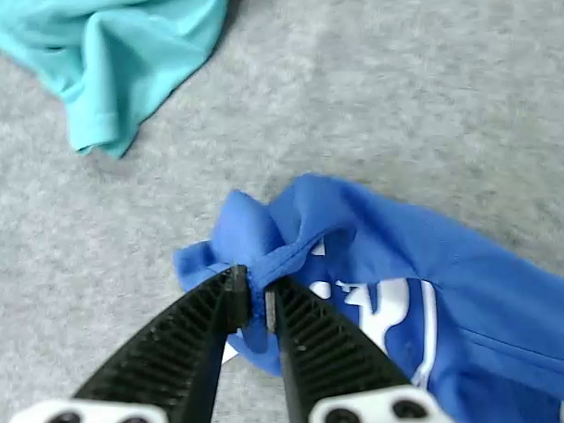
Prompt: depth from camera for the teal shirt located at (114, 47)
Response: around 26.3 centimeters

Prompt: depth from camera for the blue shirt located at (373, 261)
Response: around 22.6 centimeters

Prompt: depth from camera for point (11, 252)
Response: around 28.1 centimeters

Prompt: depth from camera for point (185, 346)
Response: around 9.6 centimeters

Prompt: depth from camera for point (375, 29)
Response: around 28.2 centimeters

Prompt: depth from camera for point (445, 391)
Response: around 23.0 centimeters

